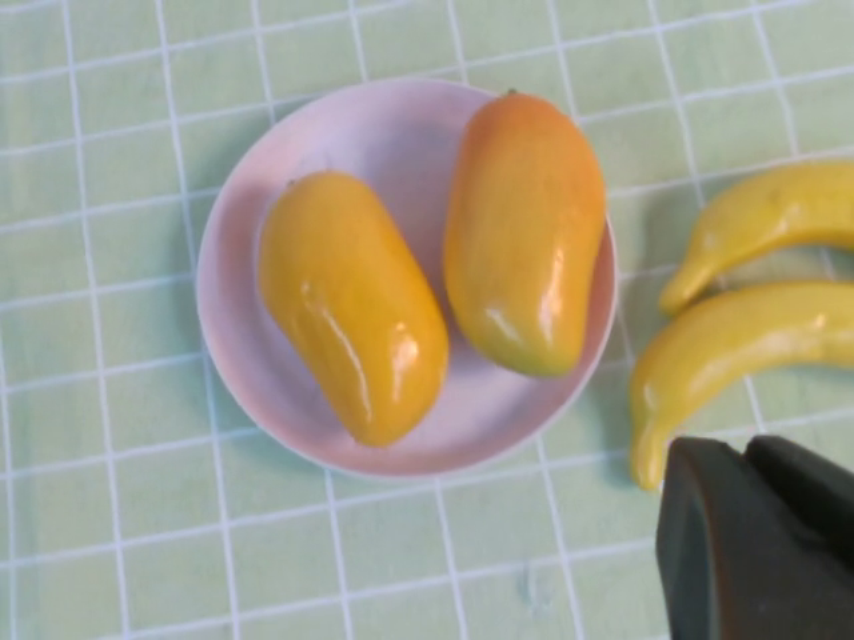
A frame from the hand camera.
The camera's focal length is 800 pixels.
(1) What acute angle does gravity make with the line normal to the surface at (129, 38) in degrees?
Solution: 0
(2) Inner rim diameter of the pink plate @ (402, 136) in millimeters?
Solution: 177
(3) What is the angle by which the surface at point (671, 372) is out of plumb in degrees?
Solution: 70
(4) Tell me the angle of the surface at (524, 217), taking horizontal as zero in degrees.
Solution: 8
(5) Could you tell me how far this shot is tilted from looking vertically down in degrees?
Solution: 14
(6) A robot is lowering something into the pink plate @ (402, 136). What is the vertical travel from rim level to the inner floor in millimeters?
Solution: 18
